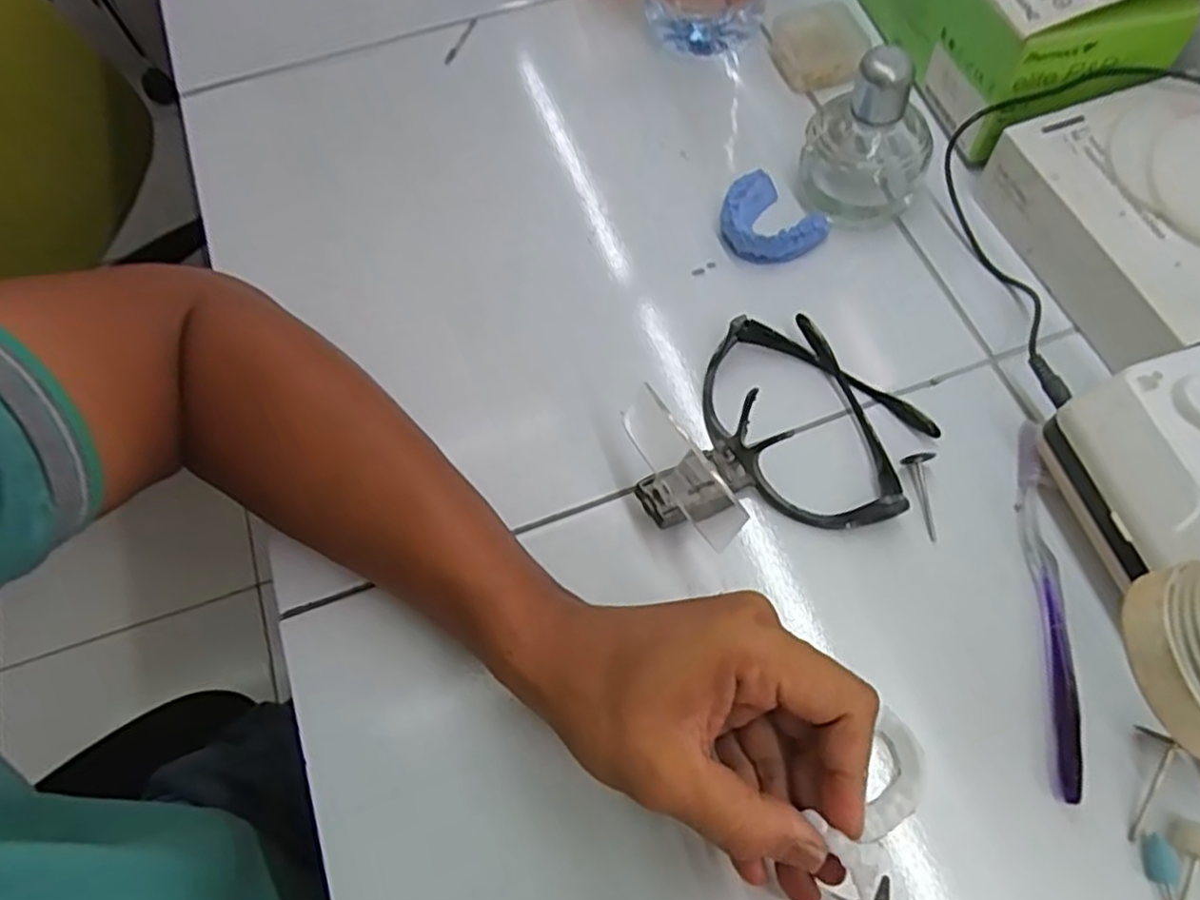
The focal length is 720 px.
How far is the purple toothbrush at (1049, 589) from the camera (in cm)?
34.3
